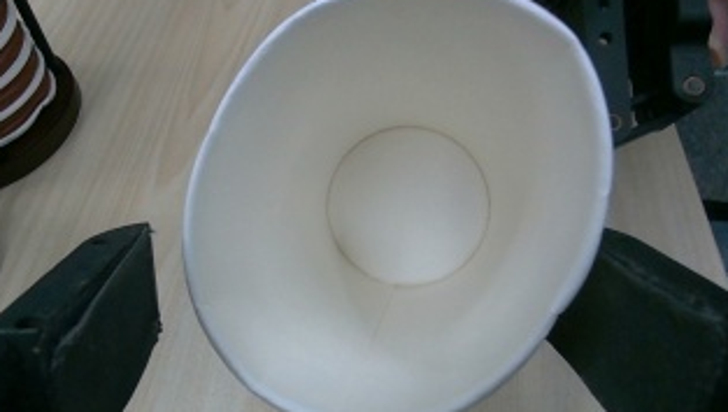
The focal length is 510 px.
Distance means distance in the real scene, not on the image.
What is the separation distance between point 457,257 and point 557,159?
3.4cm

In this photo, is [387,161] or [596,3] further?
[596,3]

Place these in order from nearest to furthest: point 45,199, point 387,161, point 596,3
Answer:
point 387,161, point 596,3, point 45,199

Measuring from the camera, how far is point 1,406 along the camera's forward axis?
59 millimetres

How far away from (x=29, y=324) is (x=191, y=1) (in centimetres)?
31.7

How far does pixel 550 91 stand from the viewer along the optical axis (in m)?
0.078

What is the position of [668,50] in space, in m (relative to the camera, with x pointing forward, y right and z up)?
(0.138, 0.078, 0.040)

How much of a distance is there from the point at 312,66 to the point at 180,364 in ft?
0.510

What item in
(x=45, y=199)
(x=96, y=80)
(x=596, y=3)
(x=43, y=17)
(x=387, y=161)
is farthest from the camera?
(x=43, y=17)

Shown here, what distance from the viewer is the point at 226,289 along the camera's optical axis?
0.285 ft

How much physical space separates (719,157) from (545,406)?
118.7 centimetres

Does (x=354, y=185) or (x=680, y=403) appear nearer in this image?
(x=680, y=403)

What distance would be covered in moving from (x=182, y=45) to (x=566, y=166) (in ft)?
0.931

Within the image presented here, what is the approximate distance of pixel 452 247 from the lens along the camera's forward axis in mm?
107

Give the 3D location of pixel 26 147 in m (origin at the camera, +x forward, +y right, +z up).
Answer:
(0.242, -0.173, 0.030)

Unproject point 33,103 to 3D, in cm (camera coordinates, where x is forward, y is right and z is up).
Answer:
(24.5, -17.1, 5.3)

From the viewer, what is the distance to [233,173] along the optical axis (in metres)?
0.086

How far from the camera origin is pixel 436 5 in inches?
3.08

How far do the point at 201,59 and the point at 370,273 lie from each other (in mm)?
233

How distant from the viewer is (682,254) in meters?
0.229

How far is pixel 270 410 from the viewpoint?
187 mm

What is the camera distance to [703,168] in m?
1.126
